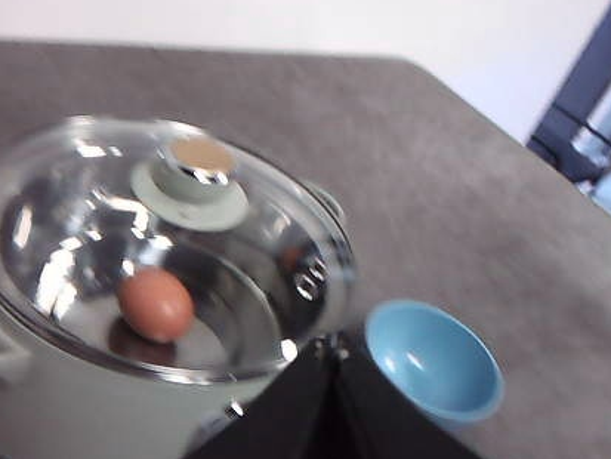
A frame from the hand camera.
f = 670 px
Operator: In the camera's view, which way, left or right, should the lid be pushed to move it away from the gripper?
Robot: left
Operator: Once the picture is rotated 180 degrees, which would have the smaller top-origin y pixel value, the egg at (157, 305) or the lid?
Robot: the egg
